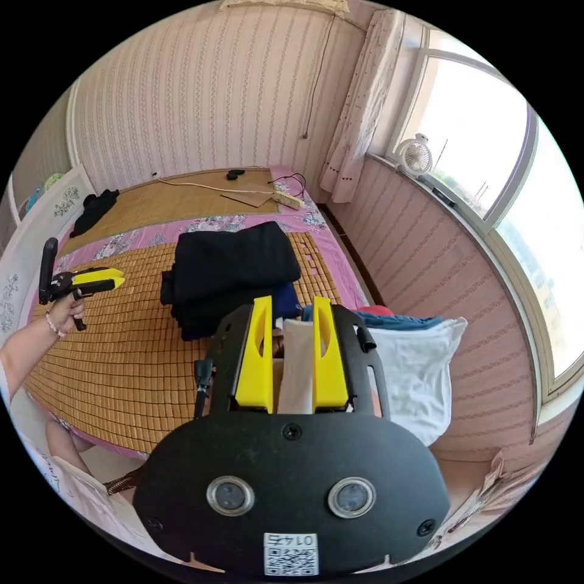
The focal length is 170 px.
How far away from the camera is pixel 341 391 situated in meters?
0.061

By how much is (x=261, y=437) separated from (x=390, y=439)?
4.2 cm

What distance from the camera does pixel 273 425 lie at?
0.045 meters

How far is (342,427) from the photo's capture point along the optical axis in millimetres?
44

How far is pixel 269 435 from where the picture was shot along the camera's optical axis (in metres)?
0.043

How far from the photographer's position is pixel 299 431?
0.045 m

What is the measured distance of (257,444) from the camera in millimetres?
40

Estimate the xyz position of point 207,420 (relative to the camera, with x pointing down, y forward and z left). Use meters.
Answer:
(0.041, 0.045, 0.029)

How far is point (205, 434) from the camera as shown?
0.134ft

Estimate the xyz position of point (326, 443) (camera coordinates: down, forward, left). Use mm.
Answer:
(44, 40, -10)

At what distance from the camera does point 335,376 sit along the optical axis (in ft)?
0.218

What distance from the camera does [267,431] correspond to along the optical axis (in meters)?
0.044

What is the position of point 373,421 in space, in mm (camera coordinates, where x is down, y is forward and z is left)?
(41, 45, -27)

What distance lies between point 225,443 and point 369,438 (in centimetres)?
4.5
